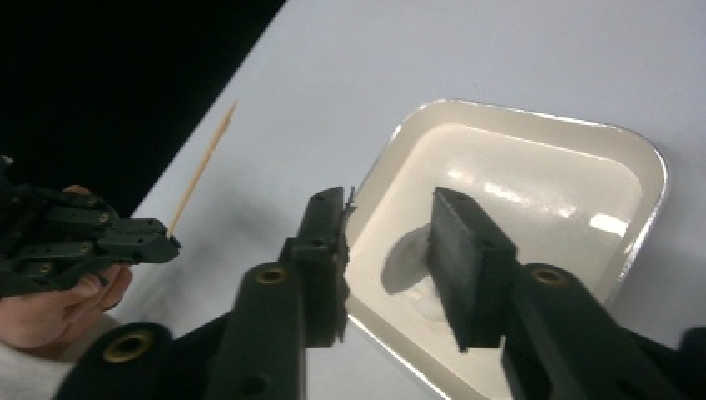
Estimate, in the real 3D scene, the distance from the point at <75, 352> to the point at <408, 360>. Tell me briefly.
My estimate is 26 cm.
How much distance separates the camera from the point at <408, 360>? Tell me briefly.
It's 18 cm away.
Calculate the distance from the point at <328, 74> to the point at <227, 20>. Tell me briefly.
They're about 47 cm apart.
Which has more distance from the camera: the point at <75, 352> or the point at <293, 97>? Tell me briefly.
It would be the point at <293, 97>.
